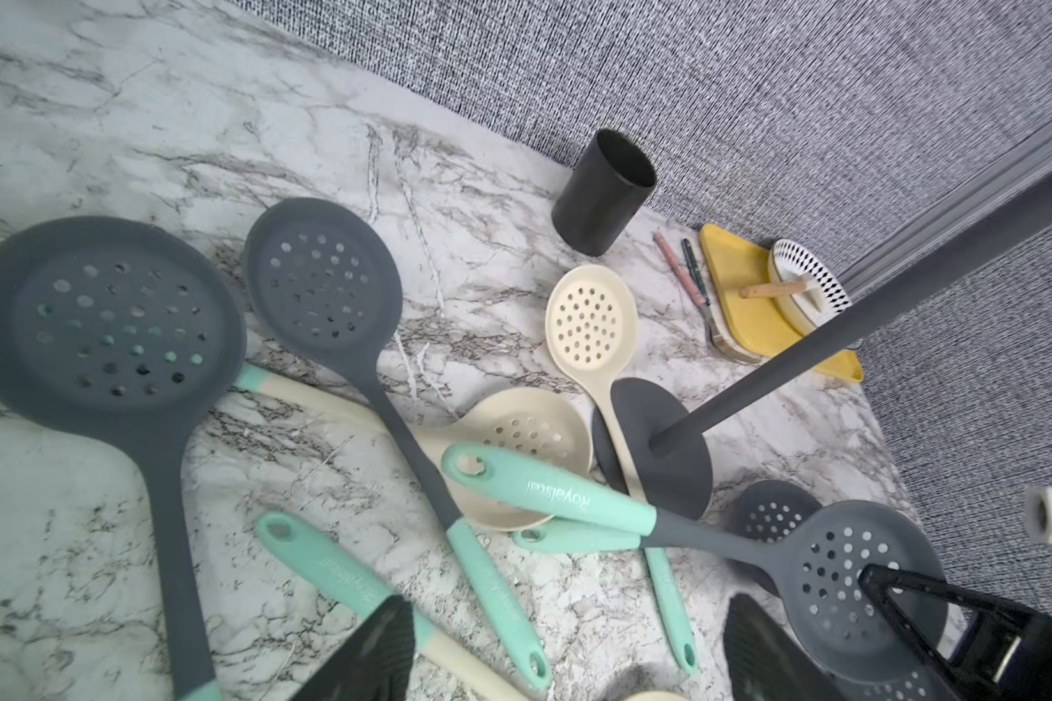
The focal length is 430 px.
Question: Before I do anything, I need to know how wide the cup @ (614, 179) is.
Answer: approx. 7.3 centimetres

